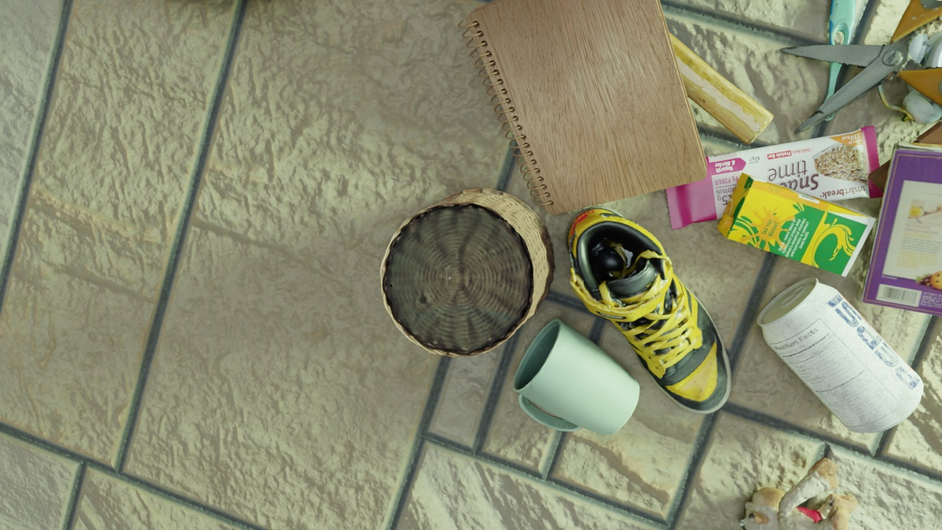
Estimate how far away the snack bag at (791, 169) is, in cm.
65.5
